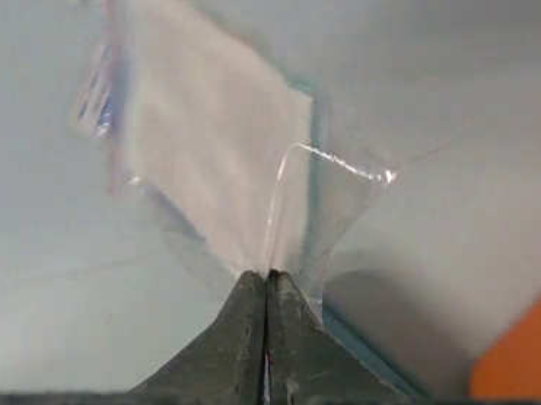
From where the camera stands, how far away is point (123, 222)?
1.020 ft

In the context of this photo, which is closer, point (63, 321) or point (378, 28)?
point (378, 28)

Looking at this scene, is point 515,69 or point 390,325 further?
point 390,325

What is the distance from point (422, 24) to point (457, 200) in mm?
83

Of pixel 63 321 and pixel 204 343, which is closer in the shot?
pixel 204 343

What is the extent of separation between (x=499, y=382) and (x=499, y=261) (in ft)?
0.189

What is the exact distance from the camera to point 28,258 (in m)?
0.319

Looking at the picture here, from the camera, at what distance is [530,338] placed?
0.907ft

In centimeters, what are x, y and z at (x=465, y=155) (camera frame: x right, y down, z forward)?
(9.1, -2.2, 29.2)

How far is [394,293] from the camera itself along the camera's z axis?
305 mm

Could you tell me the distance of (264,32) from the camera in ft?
0.956

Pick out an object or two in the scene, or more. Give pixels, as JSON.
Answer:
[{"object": "blurred packet", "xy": [207, 150]}]

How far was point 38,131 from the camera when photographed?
12.13 inches

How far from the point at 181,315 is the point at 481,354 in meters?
0.149

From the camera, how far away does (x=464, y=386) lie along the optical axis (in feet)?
1.011

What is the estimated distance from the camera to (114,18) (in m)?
0.296

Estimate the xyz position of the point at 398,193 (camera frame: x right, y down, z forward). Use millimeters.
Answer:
(61, -4, 297)

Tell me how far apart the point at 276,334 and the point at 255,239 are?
50mm
